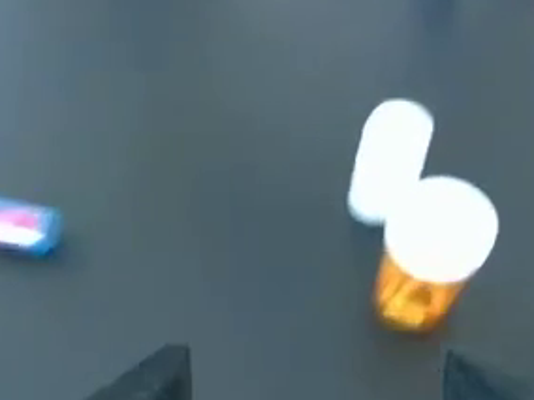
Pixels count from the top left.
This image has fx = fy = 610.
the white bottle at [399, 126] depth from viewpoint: 0.295 m
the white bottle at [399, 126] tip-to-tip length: 0.070 m
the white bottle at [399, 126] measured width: 0.034 m
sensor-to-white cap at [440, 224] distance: 0.260 m
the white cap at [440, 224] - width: 0.044 m
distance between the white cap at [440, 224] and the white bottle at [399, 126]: 0.061 m
